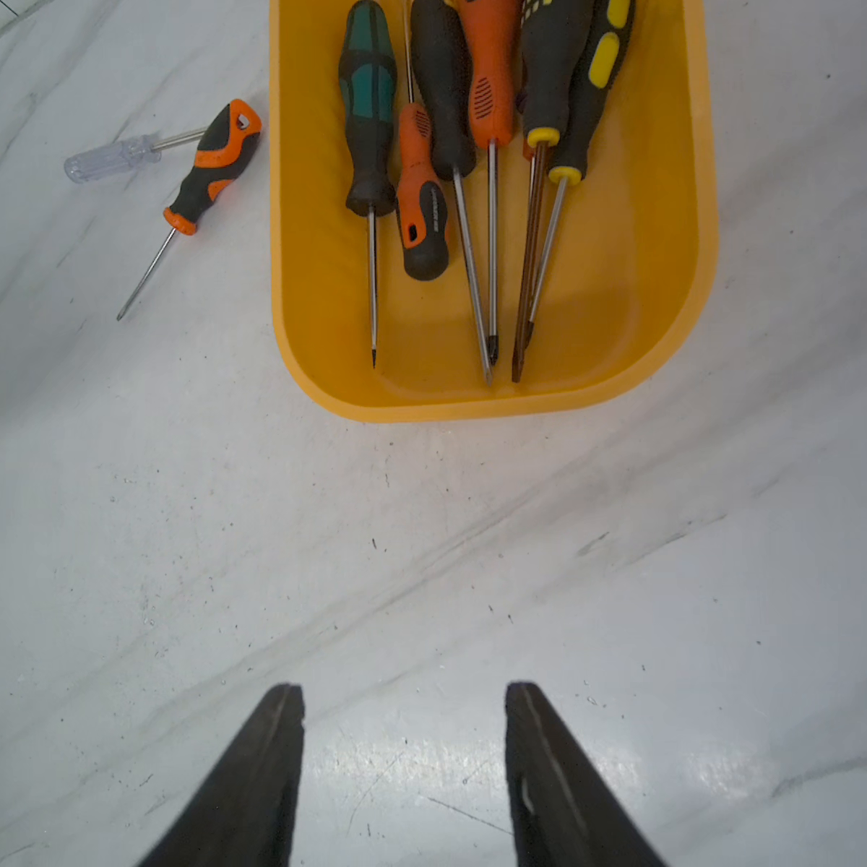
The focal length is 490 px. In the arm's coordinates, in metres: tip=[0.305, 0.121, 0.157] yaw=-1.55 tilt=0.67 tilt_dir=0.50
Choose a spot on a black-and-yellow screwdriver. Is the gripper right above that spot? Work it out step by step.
Black-and-yellow screwdriver: pixel (607, 46)
Where the gripper would land: (510, 587)
Error right in the picture ≈ 0.049 m
Error up in the picture ≈ 0.215 m
Picture right, in the arm's axes = (cos(yaw), sin(yaw)) = (cos(-1.55), sin(-1.55)) = (0.021, -1.000)
Picture up, in the arm's axes = (-sin(yaw), cos(yaw)) = (1.000, 0.021)
Move = error right × picture right + error up × picture up = 0.049 × (0.021, -1.000) + 0.215 × (1.000, 0.021) = (0.216, -0.044) m
Goal = tip + move = (0.305, 0.121) + (0.216, -0.044) = (0.521, 0.077) m
Length of the move = √(0.216² + (-0.044)²) = 0.220 m
Lined up (within 0.02 m)? 0.220 ≥ 0.02, so no
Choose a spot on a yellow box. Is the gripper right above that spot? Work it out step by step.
Yellow box: pixel (631, 275)
Where the gripper would land: (510, 587)
Error right in the picture ≈ 0.058 m
Error up in the picture ≈ 0.131 m
Picture right, in the arm's axes = (cos(yaw), sin(yaw)) = (cos(-1.55), sin(-1.55)) = (0.021, -1.000)
Picture up, in the arm's axes = (-sin(yaw), cos(yaw)) = (1.000, 0.021)
Move = error right × picture right + error up × picture up = 0.058 × (0.021, -1.000) + 0.131 × (1.000, 0.021) = (0.132, -0.055) m
Goal = tip + move = (0.305, 0.121) + (0.132, -0.055) = (0.437, 0.066) m
Length of the move = √(0.132² + (-0.055)²) = 0.143 m
Lined up (within 0.02 m)? 0.143 ≥ 0.02, so no
